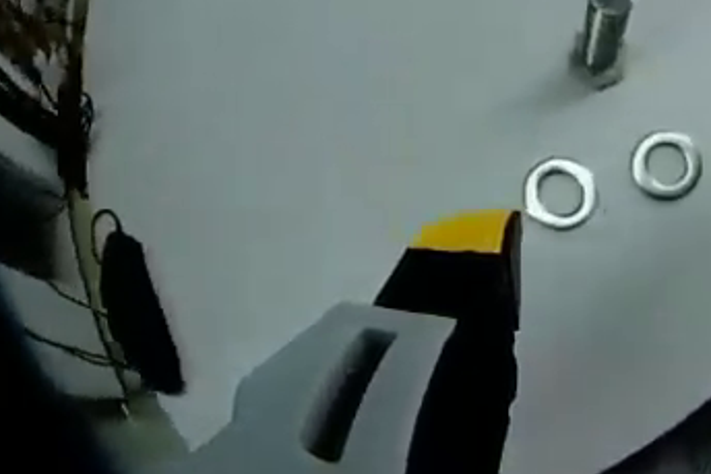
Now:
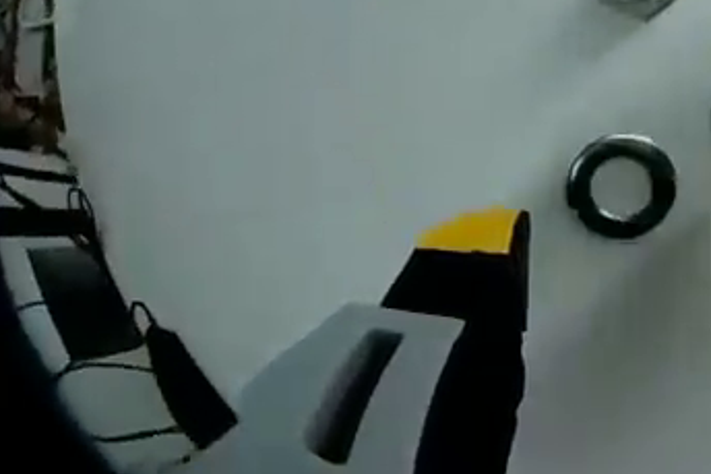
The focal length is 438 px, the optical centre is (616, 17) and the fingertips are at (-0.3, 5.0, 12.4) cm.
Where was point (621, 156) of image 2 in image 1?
[561, 175]
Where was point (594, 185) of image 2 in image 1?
[540, 191]
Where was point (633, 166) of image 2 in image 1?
[569, 183]
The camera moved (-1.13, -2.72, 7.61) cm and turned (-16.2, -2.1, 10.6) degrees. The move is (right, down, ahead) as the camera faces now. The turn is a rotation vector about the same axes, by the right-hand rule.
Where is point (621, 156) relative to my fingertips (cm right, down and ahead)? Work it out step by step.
Match in image 1: (561, 175)
Lens distortion: small
Without the rotation = (561, 175) rotated by (16.2, 2.1, -10.6) degrees = (597, 51)
Shift in y = 51 − 156 = -105 px
Pixels from centre = 51 − 17 = 34 px
Depth = (focal length × move down − pixels from centre × move ahead) ÷ shift = (438 × (-2.72) − 34 × 7.61) ÷ (-105) = (-1191.36 − 258.74) ÷ (-105) = -1450.1 ÷ (-105) = 13.8 cm
Right of the camera ≈ 0.2 cm
Down from the camera ≈ 4.6 cm
From the fingertips = (right, down, depth) − fingertips = (0.2, 4.6, 13.8) − (-0.3, 5.0, 12.4) = (0.5, -0.4, 1.4) cm
Between the fingers? maybe
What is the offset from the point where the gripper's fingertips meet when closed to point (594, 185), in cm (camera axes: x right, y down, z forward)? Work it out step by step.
Match in image 1: (540, 191)
Lens distortion: small
Without the rotation = (540, 191) rotated by (16.2, 2.1, -10.6) degrees = (581, 68)
Shift in y = 68 − 185 = -117 px
Pixels from centre = 68 − 17 = 51 px
Depth = (focal length × move down − pixels from centre × move ahead) ÷ shift = (438 × (-2.72) − 51 × 7.61) ÷ (-117) = (-1191.36 − 388.11) ÷ (-117) = -1579.47 ÷ (-117) = 13.5 cm
Right of the camera ≈ -0.7 cm
Down from the camera ≈ 5.4 cm
From the fingertips = (right, down, depth) − fingertips = (-0.7, 5.4, 13.5) − (-0.3, 5.0, 12.4) = (-0.4, 0.4, 1.1) cm
Between the fingers? maybe
